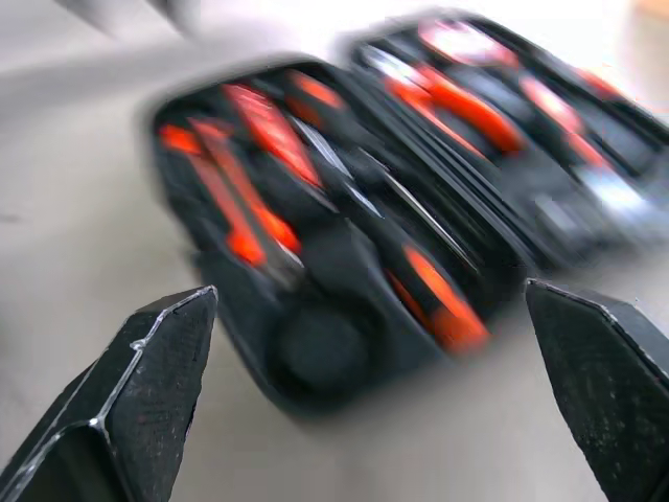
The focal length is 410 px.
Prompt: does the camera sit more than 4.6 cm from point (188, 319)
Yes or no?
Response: yes

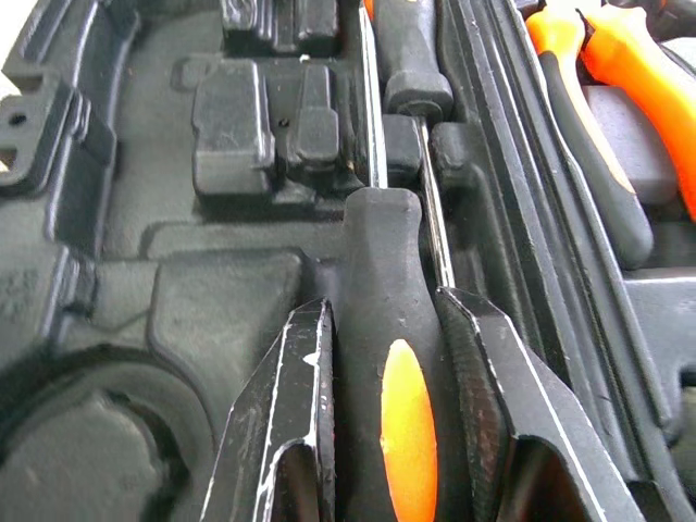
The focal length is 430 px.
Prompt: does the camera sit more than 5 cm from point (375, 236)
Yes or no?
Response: yes

